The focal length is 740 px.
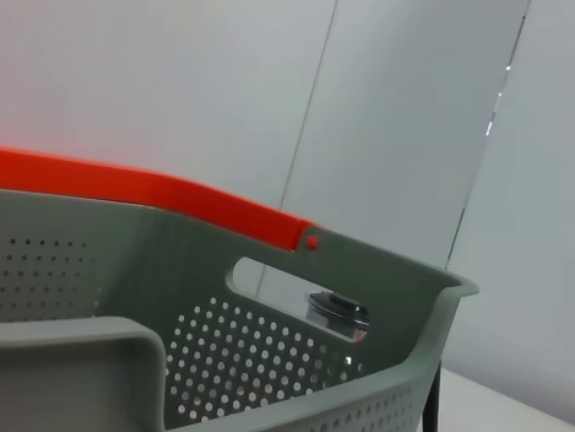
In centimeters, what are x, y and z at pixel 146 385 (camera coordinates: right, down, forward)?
(-3.5, 4.3, 18.8)

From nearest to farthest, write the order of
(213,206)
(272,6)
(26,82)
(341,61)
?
(26,82), (213,206), (272,6), (341,61)

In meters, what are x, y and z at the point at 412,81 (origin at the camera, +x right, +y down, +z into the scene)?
(0.134, -0.144, 0.797)

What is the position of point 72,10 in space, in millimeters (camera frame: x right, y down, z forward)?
(-128, -123, 459)

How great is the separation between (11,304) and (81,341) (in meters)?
0.32

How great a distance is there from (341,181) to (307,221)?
0.840ft

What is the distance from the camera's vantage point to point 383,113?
2.528 ft

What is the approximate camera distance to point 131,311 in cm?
52.9

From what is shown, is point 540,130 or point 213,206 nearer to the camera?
point 213,206

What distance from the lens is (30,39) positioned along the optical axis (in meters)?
0.44

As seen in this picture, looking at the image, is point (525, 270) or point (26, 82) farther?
point (525, 270)

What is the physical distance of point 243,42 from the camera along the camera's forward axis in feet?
1.90

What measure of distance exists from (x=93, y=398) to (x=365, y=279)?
29.9 cm

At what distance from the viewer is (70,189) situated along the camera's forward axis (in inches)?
18.66

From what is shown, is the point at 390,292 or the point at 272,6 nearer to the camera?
the point at 390,292

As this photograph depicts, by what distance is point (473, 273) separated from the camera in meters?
0.98

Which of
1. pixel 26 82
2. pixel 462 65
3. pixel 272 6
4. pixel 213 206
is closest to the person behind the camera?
pixel 26 82

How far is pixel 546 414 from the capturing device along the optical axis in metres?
0.89

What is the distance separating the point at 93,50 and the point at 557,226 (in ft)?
2.14

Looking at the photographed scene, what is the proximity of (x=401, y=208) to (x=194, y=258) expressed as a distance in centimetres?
39.1

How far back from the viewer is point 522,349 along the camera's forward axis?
94.4 cm

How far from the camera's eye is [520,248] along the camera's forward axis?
0.95 metres

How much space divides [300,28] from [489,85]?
0.41 m
